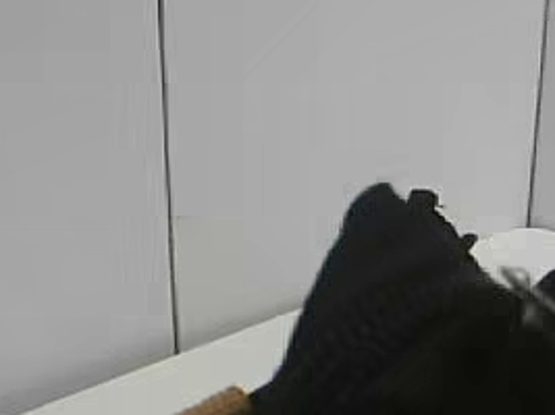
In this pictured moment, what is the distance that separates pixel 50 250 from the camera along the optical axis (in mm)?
594

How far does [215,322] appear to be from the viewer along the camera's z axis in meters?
0.706

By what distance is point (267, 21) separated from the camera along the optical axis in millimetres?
676

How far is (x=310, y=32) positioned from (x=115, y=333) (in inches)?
9.59

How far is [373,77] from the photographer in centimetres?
76.8

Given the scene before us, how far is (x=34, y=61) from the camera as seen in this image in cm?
55.8

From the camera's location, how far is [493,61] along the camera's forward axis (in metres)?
0.875

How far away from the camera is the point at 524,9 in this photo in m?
0.890

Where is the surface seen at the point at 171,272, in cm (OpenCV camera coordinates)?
(-7.0, 4.3, 66.9)

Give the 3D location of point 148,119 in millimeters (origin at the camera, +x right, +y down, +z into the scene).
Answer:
(-78, -53, 622)

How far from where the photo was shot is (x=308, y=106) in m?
0.724

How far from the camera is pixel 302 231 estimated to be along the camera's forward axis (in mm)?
752

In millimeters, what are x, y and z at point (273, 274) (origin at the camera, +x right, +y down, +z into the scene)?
(-3, 49, 739)

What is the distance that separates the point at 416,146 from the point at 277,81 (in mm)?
175

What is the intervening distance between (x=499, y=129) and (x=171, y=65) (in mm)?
380
